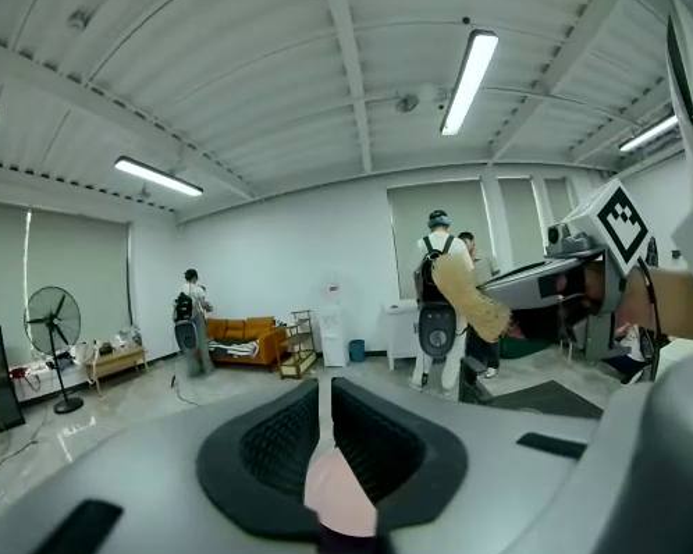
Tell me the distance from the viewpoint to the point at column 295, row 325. Around 2.67 m
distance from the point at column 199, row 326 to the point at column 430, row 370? Around 2.96 m
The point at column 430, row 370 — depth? Around 2.31 m
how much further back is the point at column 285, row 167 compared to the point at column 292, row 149 Around 0.38 m
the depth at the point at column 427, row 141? Around 2.38 m
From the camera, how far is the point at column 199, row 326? Around 2.32 m
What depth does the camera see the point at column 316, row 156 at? Around 2.49 m
